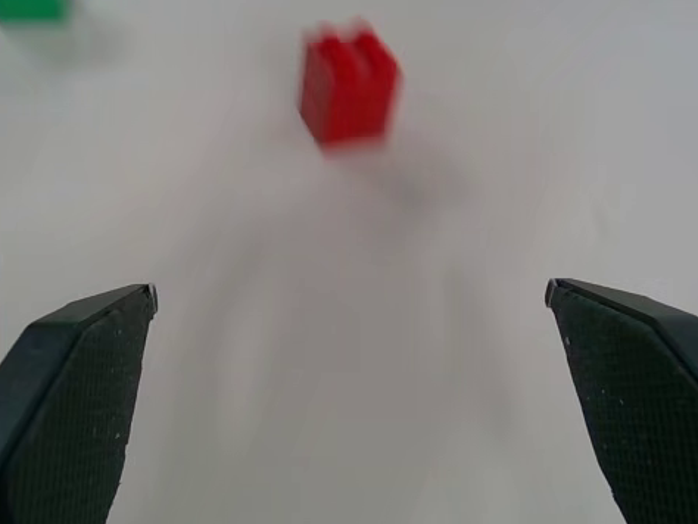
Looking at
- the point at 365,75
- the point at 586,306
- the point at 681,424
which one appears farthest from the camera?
the point at 365,75

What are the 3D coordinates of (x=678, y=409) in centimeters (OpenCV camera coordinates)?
(3.9, 1.7, 7.0)

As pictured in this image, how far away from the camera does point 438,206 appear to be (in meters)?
0.235

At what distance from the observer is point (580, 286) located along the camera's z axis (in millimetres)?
94

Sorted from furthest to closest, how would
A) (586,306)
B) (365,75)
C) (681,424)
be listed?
(365,75) > (586,306) > (681,424)

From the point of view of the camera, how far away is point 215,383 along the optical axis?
0.174 meters

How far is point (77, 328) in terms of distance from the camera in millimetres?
73

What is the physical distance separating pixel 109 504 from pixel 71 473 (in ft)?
0.053

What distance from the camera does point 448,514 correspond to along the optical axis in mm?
143

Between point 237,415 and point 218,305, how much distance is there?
0.040 metres

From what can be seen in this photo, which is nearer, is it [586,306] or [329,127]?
[586,306]

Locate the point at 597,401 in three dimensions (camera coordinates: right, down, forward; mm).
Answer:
(37, 21, 89)

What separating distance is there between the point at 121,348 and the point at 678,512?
76mm

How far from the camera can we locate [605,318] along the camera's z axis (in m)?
0.086

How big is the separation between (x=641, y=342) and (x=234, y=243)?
0.155 meters

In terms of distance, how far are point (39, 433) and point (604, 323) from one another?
75 millimetres

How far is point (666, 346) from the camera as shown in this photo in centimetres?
7.3

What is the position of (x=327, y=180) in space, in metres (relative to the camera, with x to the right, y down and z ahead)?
(-0.009, -0.033, 0.237)

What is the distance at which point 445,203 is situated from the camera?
237 mm

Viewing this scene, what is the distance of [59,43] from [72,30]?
0.47 inches

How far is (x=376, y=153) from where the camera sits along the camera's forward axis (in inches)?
9.87

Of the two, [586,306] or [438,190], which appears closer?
[586,306]

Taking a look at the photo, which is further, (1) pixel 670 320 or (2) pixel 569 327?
(2) pixel 569 327
